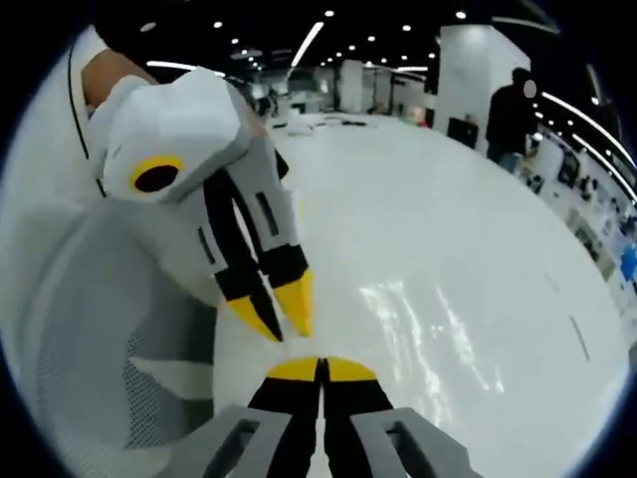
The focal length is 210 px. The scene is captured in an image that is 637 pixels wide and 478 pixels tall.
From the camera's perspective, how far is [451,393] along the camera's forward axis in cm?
14.2

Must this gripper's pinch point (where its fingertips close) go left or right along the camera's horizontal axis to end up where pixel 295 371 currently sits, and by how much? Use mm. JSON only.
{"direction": "left", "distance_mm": 22}

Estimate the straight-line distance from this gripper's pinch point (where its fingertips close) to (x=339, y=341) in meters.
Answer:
0.07

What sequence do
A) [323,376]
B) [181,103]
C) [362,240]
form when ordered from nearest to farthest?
[181,103] < [323,376] < [362,240]

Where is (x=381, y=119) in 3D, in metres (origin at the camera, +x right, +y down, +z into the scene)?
(0.428, -0.916, 1.193)

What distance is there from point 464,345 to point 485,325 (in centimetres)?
4.8

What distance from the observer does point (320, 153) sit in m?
0.57

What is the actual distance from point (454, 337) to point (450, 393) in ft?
0.22

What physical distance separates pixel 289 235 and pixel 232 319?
0.463 ft

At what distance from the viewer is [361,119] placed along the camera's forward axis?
1147 mm

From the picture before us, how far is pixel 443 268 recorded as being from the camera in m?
0.26

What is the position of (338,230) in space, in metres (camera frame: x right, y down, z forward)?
(0.029, -0.034, 0.313)

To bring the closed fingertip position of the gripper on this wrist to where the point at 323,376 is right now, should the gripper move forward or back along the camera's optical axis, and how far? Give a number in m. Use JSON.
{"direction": "back", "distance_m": 0.036}

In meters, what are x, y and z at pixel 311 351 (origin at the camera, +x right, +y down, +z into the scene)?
(-0.008, 0.093, 0.186)

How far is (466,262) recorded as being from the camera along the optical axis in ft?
0.87

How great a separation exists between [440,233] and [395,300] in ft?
0.55

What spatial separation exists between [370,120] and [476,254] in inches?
46.55

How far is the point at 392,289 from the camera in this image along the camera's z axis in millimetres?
237

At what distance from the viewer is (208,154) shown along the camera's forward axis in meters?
0.08

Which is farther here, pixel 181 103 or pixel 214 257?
pixel 214 257

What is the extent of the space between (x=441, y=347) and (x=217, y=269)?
0.733 feet

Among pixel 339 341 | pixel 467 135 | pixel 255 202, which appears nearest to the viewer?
pixel 255 202

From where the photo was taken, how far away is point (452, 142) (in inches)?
36.00

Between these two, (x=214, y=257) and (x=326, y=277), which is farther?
(x=326, y=277)

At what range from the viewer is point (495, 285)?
0.761ft

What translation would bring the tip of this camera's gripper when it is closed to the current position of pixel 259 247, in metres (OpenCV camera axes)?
(-0.049, -0.059, 0.001)
